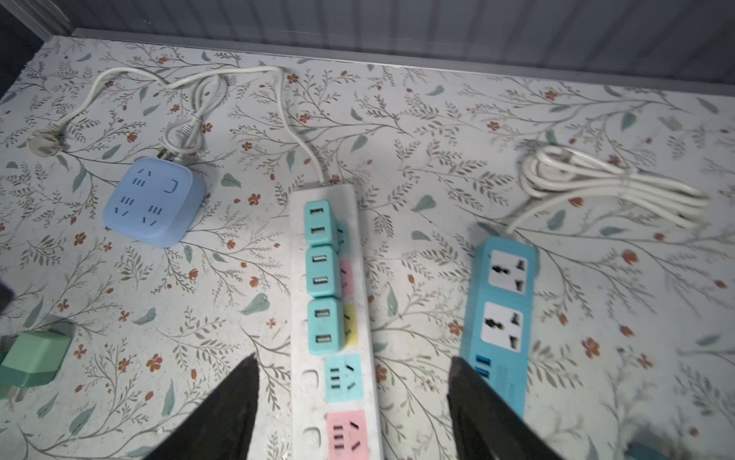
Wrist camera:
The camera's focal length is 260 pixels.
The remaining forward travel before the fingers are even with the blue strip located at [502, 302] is 12.4 centimeters.
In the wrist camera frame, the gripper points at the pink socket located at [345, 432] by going down.
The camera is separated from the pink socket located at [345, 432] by 22.2 centimeters.
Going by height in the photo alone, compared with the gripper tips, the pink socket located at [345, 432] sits lower.
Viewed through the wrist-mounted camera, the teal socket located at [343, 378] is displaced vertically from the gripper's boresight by 13.6 centimeters down.
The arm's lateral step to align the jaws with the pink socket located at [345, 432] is 0.5 centimeters to the left.
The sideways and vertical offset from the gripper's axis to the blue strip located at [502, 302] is 14.4 centimeters to the right and 8.5 centimeters down.
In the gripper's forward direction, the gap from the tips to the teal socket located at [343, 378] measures 9.0 centimeters.
